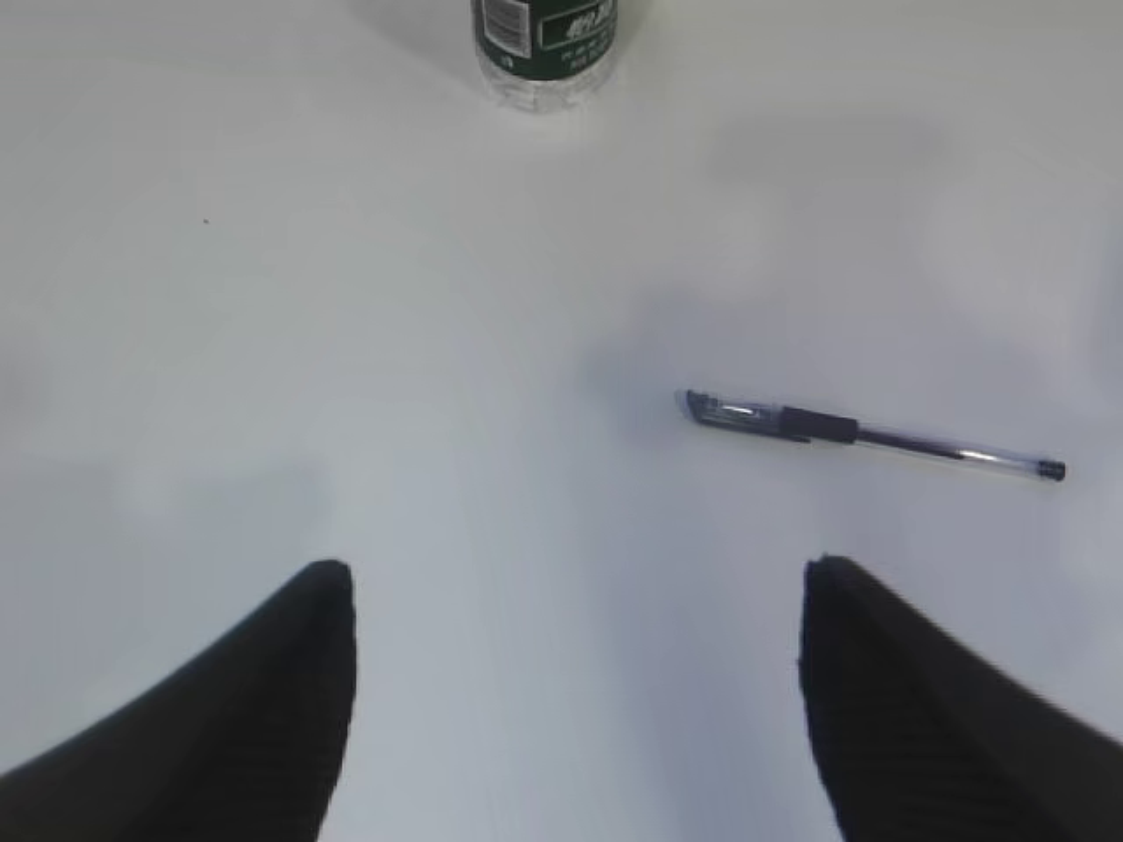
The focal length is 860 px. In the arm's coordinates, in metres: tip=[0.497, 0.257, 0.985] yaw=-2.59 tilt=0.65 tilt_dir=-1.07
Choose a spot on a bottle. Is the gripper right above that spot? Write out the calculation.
Bottle: at (544, 51)
Going straight down, the gripper lands at: (545, 631)
Gap right in the image ≈ -0.005 m
Gap up in the image ≈ 0.218 m
Image right, in the arm's axes = (cos(yaw), sin(yaw)) = (cos(-2.59), sin(-2.59)) = (-0.852, -0.524)
Image up, in the arm's axes = (-sin(yaw), cos(yaw)) = (0.524, -0.852)
Move = gap right × image right + gap up × image up = -0.005 × (-0.852, -0.524) + 0.218 × (0.524, -0.852) = (0.118, -0.183) m
Goal = tip + move = (0.497, 0.257) + (0.118, -0.183) = (0.615, 0.074) m
Distance to move = √(0.118² + (-0.183)²) = 0.218 m
Lined up (within 0.02 m)? 0.218 ≥ 0.02, so no
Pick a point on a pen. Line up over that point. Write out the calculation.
Pen: at (762, 420)
Going straight down, the gripper lands at: (545, 631)
Gap right in the image ≈ 0.084 m
Gap up in the image ≈ 0.082 m
Image right, in the arm's axes = (cos(yaw), sin(yaw)) = (cos(-2.59), sin(-2.59)) = (-0.852, -0.524)
Image up, in the arm's axes = (-sin(yaw), cos(yaw)) = (0.524, -0.852)
Move = gap right × image right + gap up × image up = 0.084 × (-0.852, -0.524) + 0.082 × (0.524, -0.852) = (-0.029, -0.114) m
Goal = tip + move = (0.497, 0.257) + (-0.029, -0.114) = (0.468, 0.143) m
Distance to move = √((-0.029)² + (-0.114)²) = 0.118 m
Lined up before the move (within 0.02 m)? 0.118 ≥ 0.02, so no
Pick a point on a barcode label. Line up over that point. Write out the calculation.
Barcode label: at (509, 35)
Going straight down, the gripper lands at: (545, 631)
Gap right in the image ≈ -0.019 m
Gap up in the image ≈ 0.221 m
Image right, in the arm's axes = (cos(yaw), sin(yaw)) = (cos(-2.59), sin(-2.59)) = (-0.852, -0.524)
Image up, in the arm's axes = (-sin(yaw), cos(yaw)) = (0.524, -0.852)
Move = gap right × image right + gap up × image up = -0.019 × (-0.852, -0.524) + 0.221 × (0.524, -0.852) = (0.132, -0.178) m
Goal = tip + move = (0.497, 0.257) + (0.132, -0.178) = (0.629, 0.079) m
Distance to move = √(0.132² + (-0.178)²) = 0.222 m
Lined up before the move (within 0.02 m)? 0.222 ≥ 0.02, so no
